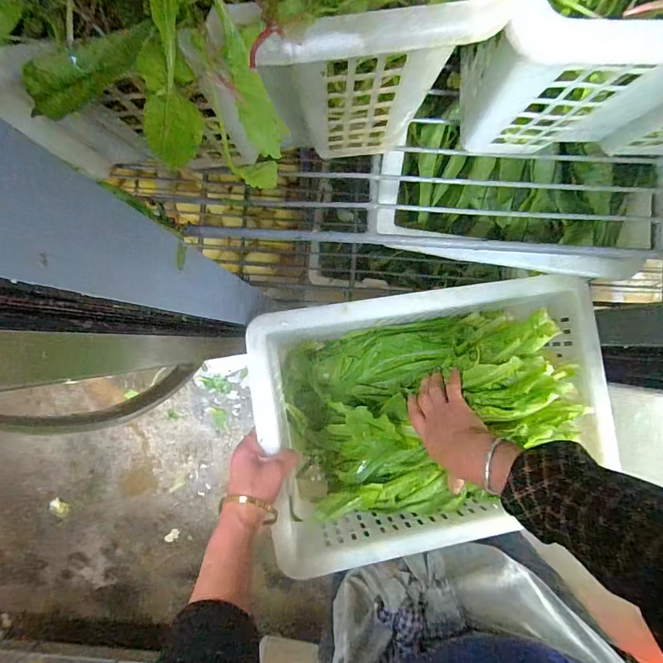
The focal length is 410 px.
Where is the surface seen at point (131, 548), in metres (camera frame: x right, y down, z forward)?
(-0.621, 0.673, 1.274)

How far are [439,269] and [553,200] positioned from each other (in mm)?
192

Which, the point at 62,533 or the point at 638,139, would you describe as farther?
the point at 62,533

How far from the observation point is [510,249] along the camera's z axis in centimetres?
50.2

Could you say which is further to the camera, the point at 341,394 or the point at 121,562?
the point at 121,562

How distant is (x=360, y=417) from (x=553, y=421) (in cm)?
24.7

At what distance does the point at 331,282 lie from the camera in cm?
72.6

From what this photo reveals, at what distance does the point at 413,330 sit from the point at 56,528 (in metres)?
1.33

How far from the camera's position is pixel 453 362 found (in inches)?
22.50

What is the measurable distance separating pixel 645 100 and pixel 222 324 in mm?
409

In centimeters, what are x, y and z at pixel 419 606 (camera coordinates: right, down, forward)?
(9.4, 29.7, 44.2)

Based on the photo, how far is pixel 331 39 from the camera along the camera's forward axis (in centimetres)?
16.3

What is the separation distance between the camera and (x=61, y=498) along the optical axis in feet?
4.19

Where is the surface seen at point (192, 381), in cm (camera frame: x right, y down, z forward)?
(-41.7, 15.1, 123.7)

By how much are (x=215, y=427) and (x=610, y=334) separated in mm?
1046

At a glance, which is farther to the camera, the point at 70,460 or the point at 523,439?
the point at 70,460

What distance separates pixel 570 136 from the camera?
320 millimetres

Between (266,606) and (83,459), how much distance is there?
710mm

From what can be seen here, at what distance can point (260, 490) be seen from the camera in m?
0.44

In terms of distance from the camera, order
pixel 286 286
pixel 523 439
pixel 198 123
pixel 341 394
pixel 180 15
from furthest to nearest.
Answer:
pixel 286 286, pixel 341 394, pixel 523 439, pixel 198 123, pixel 180 15

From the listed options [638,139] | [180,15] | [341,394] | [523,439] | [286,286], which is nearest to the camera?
[180,15]

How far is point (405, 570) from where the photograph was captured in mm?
490

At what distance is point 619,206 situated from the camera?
1.581 ft
